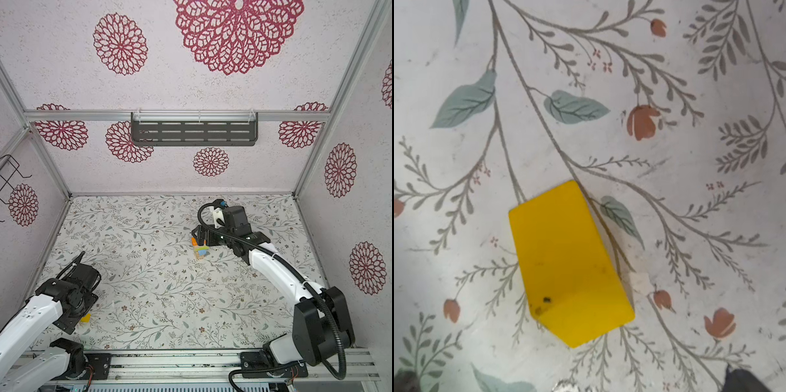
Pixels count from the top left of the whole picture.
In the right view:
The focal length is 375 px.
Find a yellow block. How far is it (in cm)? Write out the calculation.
Location: (567, 263)
Edges: (524, 288), (605, 248)
Size in pixels = √((605 - 524)² + (288 - 248)²) = 90 px
Actual size ≈ 2.9 cm
Depth = focal length × actual size / size in pixels = 375 × 2.9 / 90 = 12.1 cm
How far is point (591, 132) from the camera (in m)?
0.143
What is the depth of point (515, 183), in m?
0.145
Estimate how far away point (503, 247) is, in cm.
14.7
